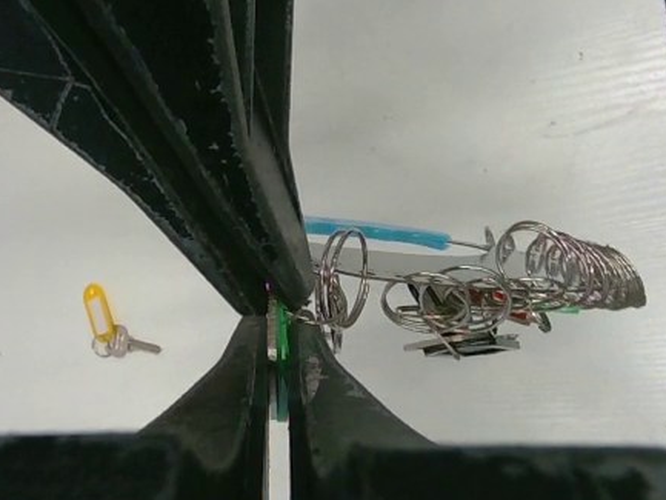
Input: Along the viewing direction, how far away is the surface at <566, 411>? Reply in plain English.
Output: Relative to the camera, the surface at <566, 411> sits at a depth of 35.7 centimetres.
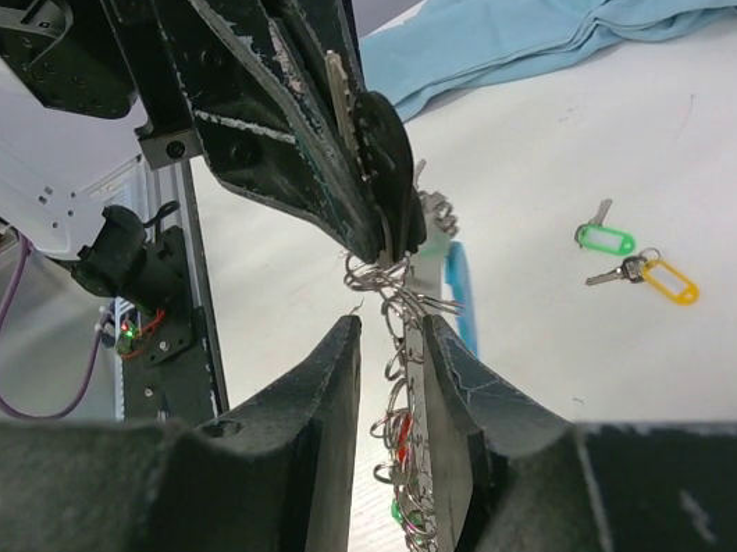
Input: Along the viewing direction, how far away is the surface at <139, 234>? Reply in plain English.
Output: Relative to the camera, the surface at <139, 234> sits at a depth of 60.4 centimetres.
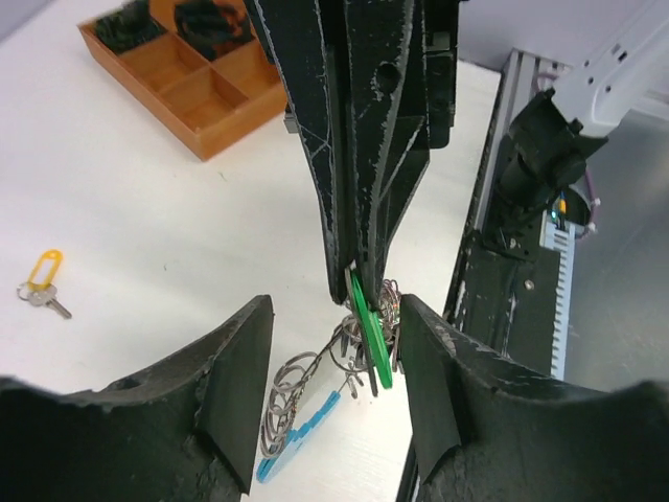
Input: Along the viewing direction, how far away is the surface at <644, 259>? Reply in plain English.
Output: Relative to the camera, the surface at <644, 259> sits at a depth of 51.5 centimetres.
